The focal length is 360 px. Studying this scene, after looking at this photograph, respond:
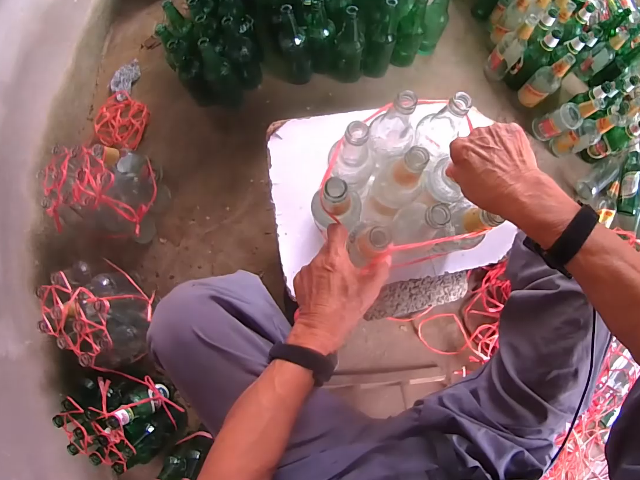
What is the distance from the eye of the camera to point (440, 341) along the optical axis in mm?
784

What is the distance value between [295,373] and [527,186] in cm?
29.7

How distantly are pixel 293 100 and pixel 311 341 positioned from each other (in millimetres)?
677

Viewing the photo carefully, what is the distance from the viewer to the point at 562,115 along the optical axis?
2.248 feet

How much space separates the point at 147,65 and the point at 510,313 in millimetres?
1115

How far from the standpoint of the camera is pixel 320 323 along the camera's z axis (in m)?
0.394

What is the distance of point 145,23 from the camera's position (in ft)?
2.933

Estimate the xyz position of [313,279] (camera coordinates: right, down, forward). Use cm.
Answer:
(-0.8, 4.6, 41.5)

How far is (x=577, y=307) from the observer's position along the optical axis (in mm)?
350

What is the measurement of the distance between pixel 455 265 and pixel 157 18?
1.087m

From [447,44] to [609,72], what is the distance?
55.3cm

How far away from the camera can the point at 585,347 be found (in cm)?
33.7

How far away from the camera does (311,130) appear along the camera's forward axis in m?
0.651

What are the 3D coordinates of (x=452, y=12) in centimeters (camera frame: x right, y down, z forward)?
(37.9, -70.8, 89.6)

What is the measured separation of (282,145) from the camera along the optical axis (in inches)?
25.67

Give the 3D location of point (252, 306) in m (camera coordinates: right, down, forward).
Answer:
(-0.084, 0.080, 0.427)

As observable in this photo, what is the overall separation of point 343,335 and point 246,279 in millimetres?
242

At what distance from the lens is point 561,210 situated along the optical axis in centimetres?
26.5
